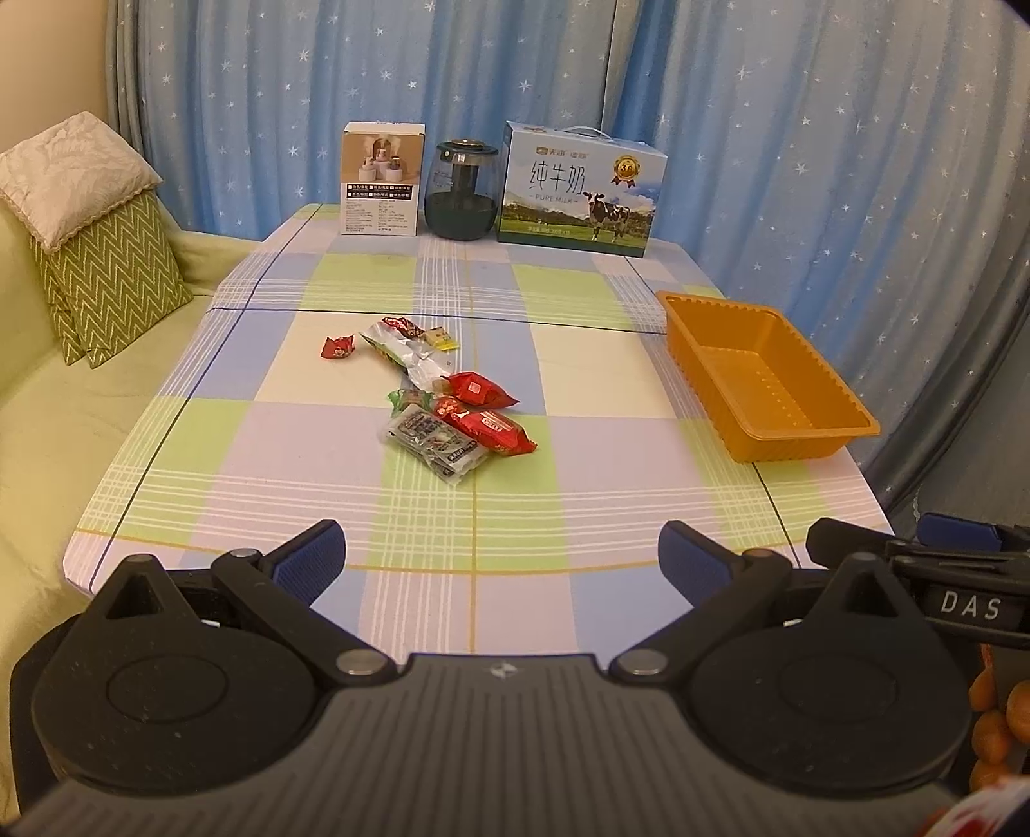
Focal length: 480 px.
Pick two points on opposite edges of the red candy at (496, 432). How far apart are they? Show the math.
Actual size ≈ 10.1 cm
Edge pixels: (435, 404), (534, 450)
Size in the image = √((534 - 435)² + (450 - 404)²) = 109 px
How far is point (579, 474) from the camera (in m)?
0.416
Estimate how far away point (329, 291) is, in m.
0.598
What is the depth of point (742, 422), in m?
0.399
